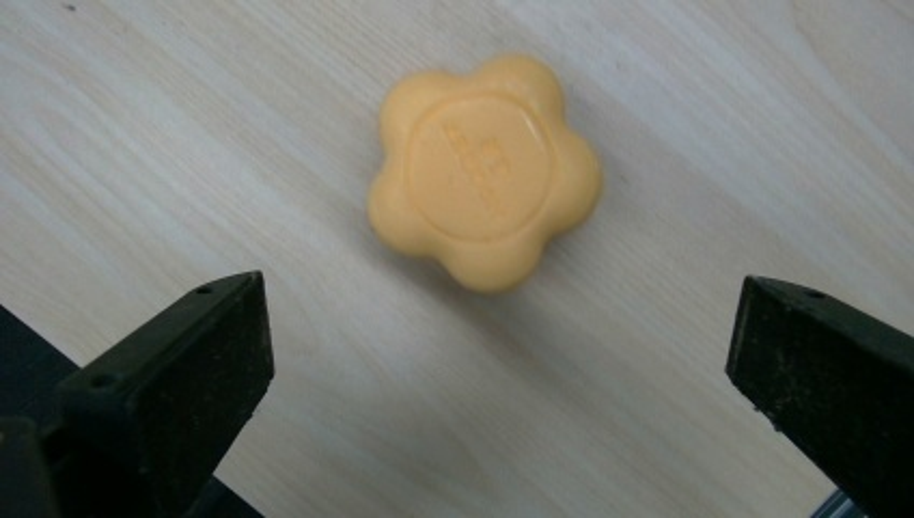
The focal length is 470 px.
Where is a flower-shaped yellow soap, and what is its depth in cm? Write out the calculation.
Location: (486, 184)
Edges: (368, 201), (594, 154)
Span in pixels = √((594 - 368)² + (201 - 154)²) = 231 px
Real span ≈ 6.4 cm
Distance from the camera = focal length · real span / span in pixels = 470 · 6.4 / 231 = 13.0 cm
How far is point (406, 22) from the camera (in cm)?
15.4
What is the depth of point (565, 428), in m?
0.16
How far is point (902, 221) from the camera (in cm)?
15.0
